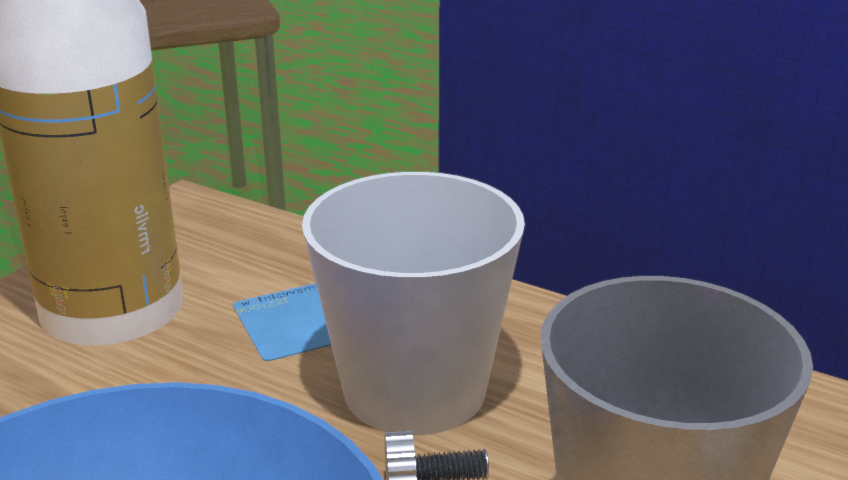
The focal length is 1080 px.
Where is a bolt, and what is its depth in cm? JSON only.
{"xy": [430, 465], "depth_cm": 40.4}
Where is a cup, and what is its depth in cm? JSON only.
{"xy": [413, 321], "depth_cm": 40.7}
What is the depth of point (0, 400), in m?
0.467
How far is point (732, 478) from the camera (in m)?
0.328
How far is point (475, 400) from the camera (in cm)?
45.1
